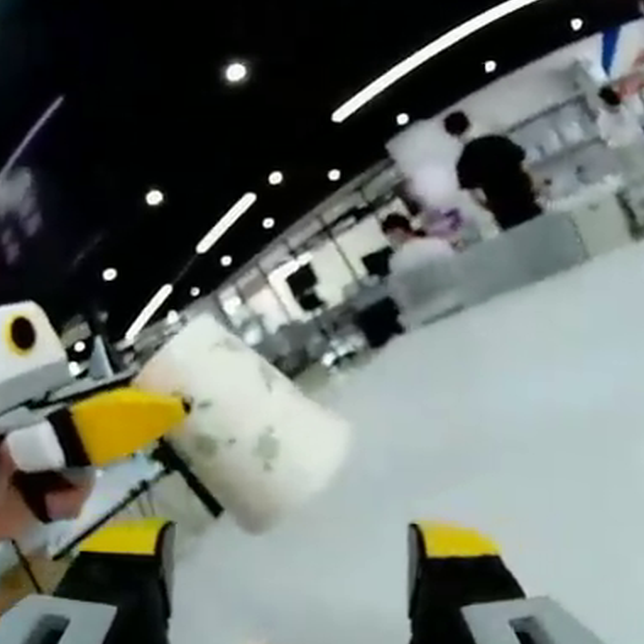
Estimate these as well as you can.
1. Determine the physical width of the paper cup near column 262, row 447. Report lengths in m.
0.056 m.
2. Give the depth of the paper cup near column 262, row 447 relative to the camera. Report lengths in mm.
139 mm.
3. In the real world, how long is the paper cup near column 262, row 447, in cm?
8.6 cm.
